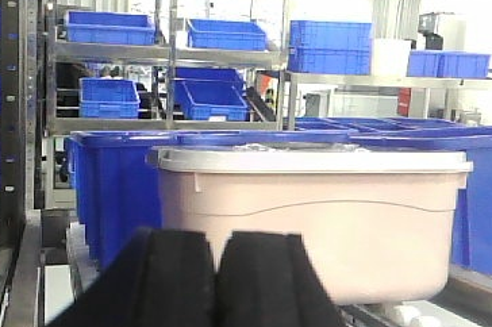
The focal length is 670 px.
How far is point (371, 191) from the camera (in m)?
0.63
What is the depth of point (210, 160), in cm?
59.4
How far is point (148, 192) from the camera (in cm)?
78.5
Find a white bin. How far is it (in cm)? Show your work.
Pixel: (339, 224)
Opposite edges: (161, 210), (453, 232)
Size in the image = √((453 − 161)² + (232 − 210)²) = 293 px
Actual size ≈ 29.5 cm
Distance = focal length × actual size / size in the image = 670 × 29.5 / 293 = 67.5 cm
